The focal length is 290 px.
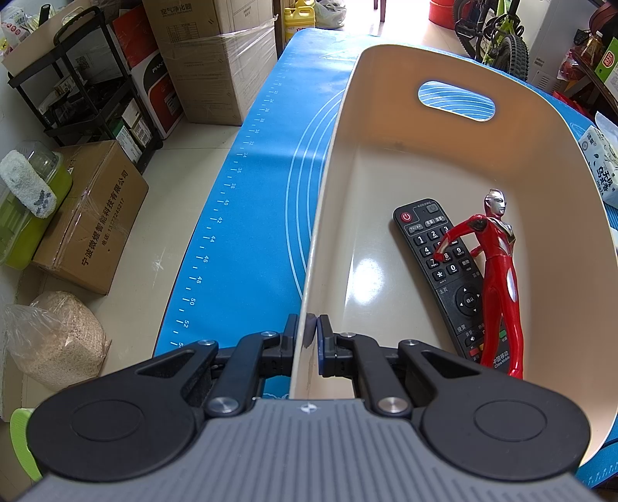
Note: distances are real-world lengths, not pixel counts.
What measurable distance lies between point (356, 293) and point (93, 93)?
96.2 centimetres

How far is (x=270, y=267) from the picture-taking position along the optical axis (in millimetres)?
238

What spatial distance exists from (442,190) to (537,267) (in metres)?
0.122

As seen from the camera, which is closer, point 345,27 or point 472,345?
point 472,345

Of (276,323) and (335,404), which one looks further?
(276,323)

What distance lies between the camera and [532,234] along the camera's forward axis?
0.715ft

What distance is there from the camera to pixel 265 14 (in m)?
0.752

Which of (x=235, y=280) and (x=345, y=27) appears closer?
(x=235, y=280)

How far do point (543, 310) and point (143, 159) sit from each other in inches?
43.05

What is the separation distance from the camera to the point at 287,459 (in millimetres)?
44

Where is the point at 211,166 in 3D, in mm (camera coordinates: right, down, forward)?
(-310, -285, 861)

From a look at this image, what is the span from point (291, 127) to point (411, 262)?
0.196 metres

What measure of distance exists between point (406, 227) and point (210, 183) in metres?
0.737

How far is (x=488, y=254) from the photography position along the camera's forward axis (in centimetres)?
17.5

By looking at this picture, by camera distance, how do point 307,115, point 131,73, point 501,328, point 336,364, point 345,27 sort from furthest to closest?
point 345,27
point 131,73
point 307,115
point 501,328
point 336,364

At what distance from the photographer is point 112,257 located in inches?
27.47

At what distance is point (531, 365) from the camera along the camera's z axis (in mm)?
178

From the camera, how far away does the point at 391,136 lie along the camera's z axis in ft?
0.903

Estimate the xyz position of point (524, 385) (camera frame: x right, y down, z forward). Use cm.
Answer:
(5.8, 3.5, 5.5)

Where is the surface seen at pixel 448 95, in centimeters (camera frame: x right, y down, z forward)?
(20.3, -23.1, 33.8)

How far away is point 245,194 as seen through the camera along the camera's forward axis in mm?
268

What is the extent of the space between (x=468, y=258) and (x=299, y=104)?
259 millimetres

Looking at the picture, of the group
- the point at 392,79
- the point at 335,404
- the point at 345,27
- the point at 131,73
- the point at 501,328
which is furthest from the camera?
the point at 345,27
